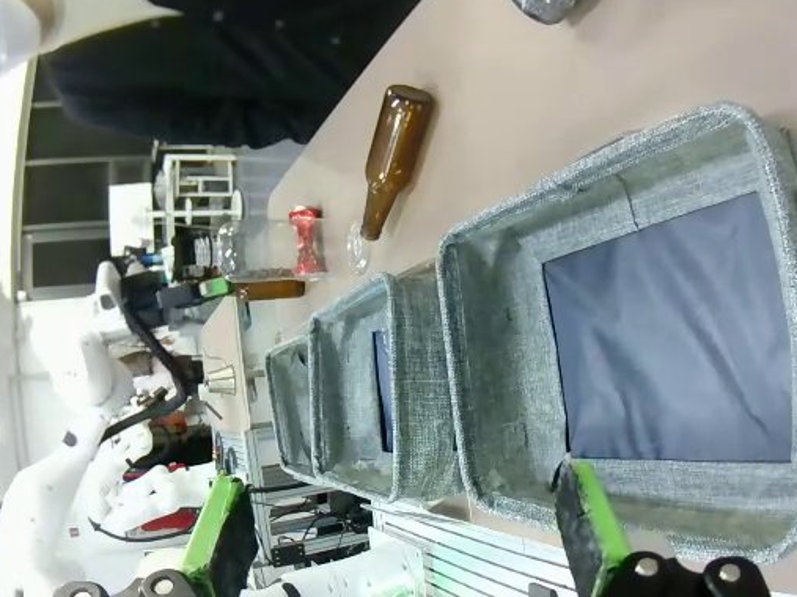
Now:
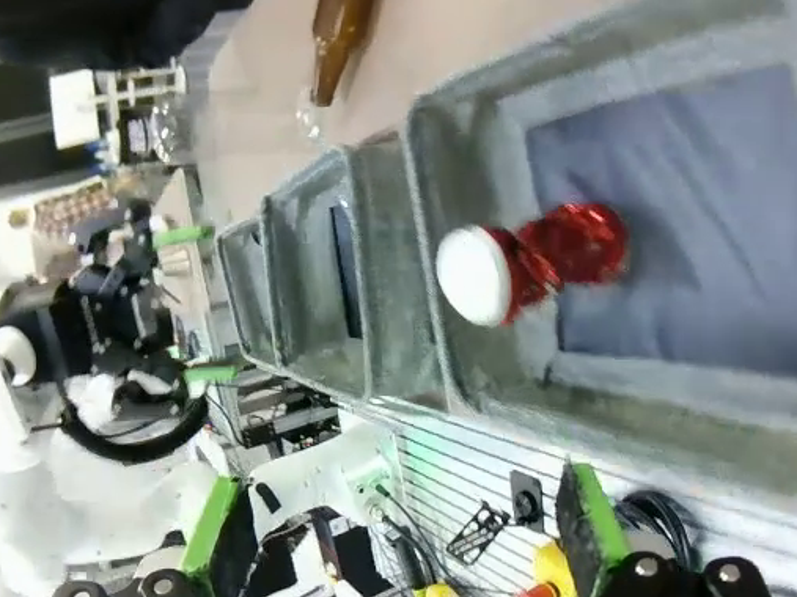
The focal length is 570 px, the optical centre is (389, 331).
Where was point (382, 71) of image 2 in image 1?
[425, 210]
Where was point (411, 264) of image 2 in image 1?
[439, 380]
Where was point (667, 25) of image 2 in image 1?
[653, 169]
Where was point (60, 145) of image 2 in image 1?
[114, 253]
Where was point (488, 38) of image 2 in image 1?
[514, 183]
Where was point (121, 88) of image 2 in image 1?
[179, 206]
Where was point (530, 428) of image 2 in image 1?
[537, 519]
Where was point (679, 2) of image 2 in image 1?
[657, 149]
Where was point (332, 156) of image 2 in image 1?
[376, 284]
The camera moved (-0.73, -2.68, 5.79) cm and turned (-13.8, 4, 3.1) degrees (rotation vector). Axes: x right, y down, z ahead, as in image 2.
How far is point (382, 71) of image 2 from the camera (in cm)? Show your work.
Match in image 1: (425, 210)
Lens distortion: too large to triangulate
Depth by eye: about 53.1 cm
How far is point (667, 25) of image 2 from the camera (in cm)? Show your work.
Match in image 1: (653, 169)
Lens distortion: too large to triangulate
Depth by eye: about 24.2 cm
